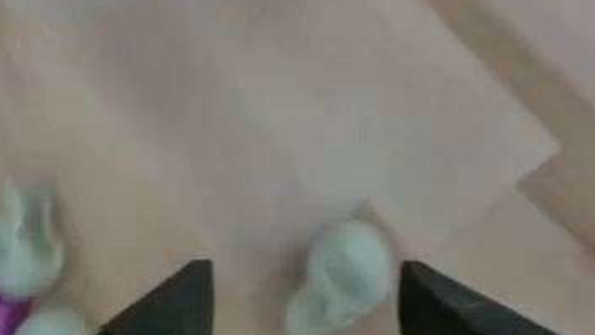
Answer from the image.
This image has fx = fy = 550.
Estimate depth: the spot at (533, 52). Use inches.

Approximately 5 in

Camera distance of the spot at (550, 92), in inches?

Approximately 5 in

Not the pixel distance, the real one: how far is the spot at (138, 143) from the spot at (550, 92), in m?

Approximately 0.11 m

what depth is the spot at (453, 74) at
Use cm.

Approximately 14 cm

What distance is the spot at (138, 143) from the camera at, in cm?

Approximately 15 cm

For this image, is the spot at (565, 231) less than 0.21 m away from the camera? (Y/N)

Y

